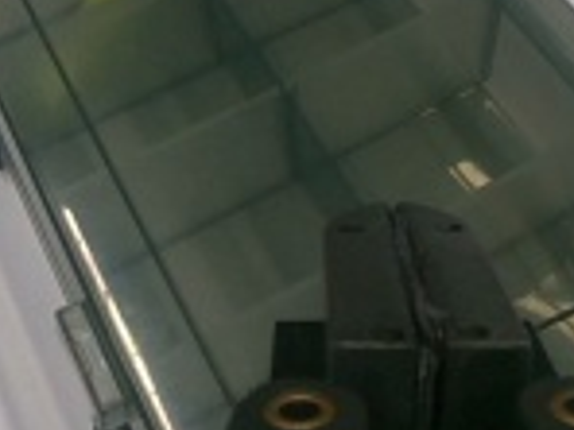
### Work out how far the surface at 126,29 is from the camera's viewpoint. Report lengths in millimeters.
231 mm

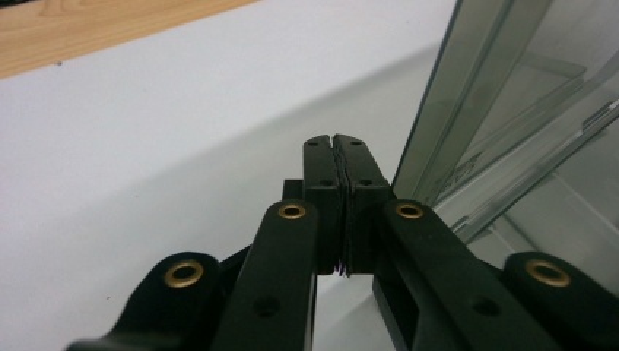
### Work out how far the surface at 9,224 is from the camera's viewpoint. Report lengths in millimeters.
149 mm

